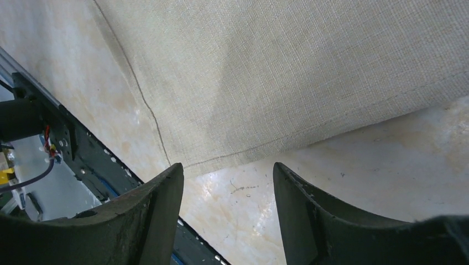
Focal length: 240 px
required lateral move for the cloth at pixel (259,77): right
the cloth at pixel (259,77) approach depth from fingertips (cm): 4
